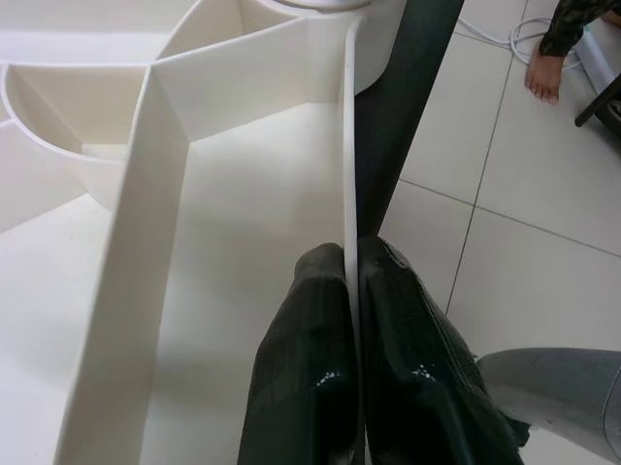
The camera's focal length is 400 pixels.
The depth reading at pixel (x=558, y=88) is 105.3 centimetres.
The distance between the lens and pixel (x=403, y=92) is 18.8 centimetres.
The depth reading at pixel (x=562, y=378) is 37.8 centimetres.
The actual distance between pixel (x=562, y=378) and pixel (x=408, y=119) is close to 33.4 centimetres.
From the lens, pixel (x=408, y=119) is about 18.3 centimetres away.
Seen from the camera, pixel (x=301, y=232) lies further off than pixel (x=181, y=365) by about 2.2 centimetres.
